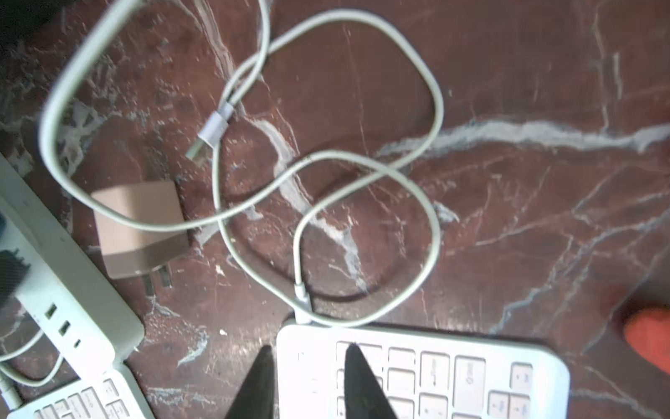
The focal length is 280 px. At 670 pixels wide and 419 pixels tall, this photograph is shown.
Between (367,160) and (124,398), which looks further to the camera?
(124,398)

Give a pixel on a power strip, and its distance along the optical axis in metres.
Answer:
(56,256), 0.174 metres

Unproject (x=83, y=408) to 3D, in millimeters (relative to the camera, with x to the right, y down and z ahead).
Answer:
(-197, 145, 207)

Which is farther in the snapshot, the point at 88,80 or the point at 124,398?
the point at 124,398

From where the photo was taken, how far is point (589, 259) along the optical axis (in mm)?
148

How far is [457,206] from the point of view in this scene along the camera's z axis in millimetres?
151

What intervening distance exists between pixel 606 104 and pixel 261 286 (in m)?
0.192

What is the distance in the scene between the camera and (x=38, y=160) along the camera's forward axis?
0.184 metres

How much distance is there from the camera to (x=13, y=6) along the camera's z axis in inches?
5.52

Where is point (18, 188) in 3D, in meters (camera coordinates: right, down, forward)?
(-0.230, -0.014, 0.181)

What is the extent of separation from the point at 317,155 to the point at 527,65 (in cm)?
10.5

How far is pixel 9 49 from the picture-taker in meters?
0.171

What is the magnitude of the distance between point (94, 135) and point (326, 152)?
160 millimetres

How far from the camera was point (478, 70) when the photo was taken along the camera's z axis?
5.49 inches

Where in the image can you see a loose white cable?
(440,107)

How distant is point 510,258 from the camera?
152mm

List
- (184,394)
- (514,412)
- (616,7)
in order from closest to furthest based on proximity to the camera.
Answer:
(616,7), (514,412), (184,394)

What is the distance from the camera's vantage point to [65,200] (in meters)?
0.186

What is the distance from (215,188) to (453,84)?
0.140 meters
